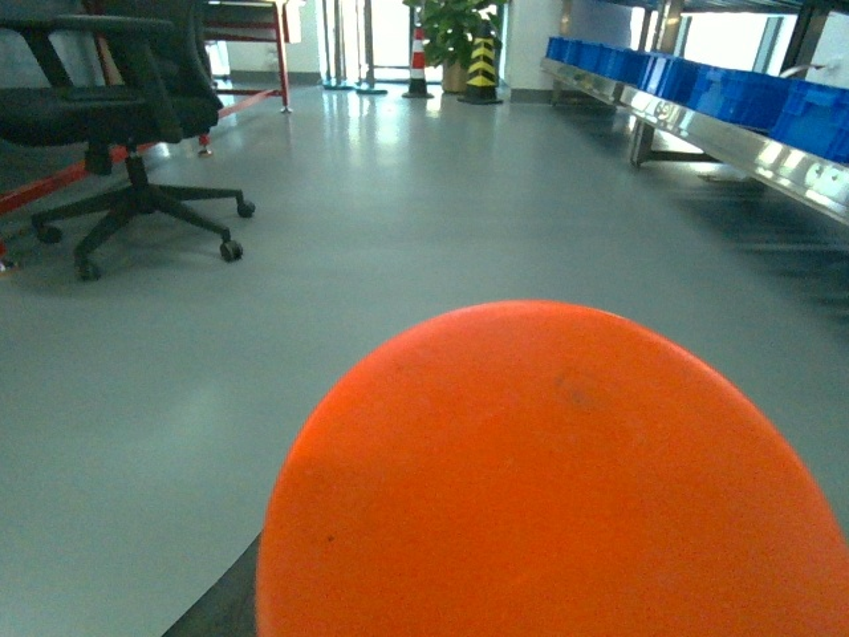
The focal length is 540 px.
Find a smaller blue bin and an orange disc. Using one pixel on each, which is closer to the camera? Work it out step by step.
Smaller blue bin: at (744, 98), depth ≈ 158.2 cm
Orange disc: at (528, 467), depth ≈ 7.9 cm
Depths: 7.9 < 158.2
Closer: orange disc
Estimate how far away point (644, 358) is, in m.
0.09
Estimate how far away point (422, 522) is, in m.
0.07
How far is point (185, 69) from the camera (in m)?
1.43
